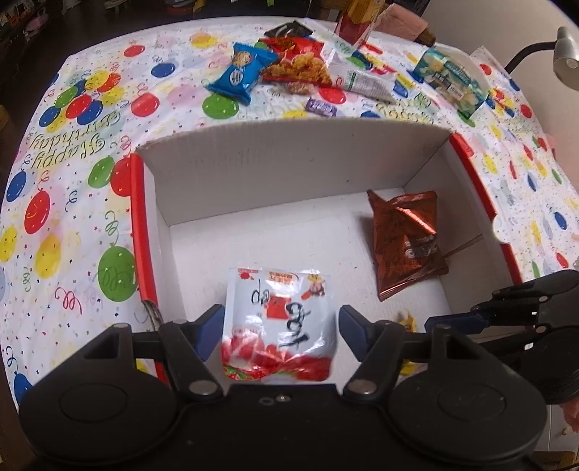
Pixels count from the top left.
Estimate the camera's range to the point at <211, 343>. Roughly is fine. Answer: about 12 cm
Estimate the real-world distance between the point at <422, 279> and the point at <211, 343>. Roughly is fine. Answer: about 24 cm
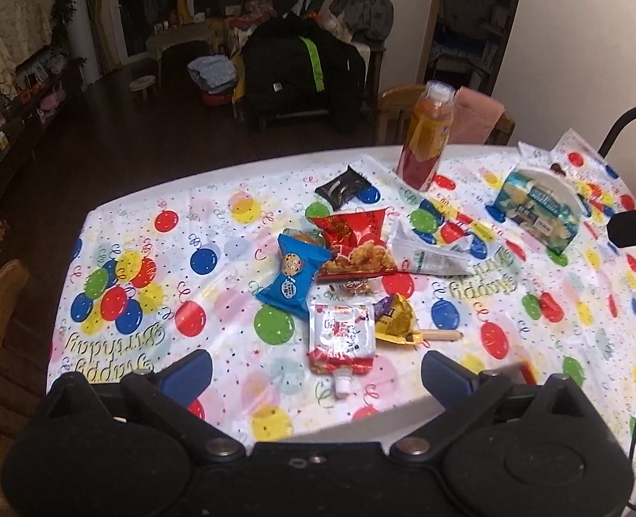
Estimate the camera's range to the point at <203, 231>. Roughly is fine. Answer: about 45 cm
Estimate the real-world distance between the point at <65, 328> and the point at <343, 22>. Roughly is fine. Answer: about 208 cm
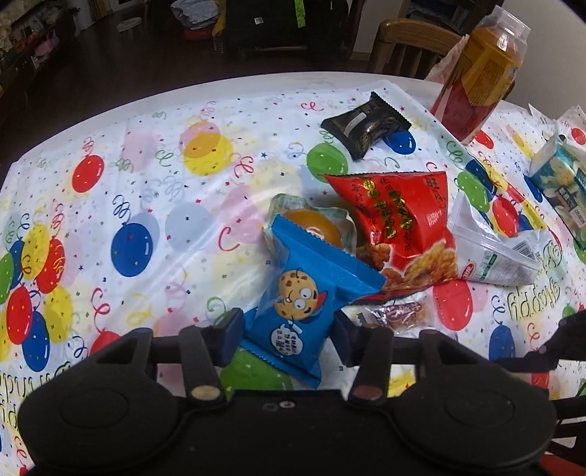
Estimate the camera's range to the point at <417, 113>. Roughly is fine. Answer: about 28 cm
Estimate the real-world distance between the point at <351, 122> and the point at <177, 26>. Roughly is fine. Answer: about 267 cm
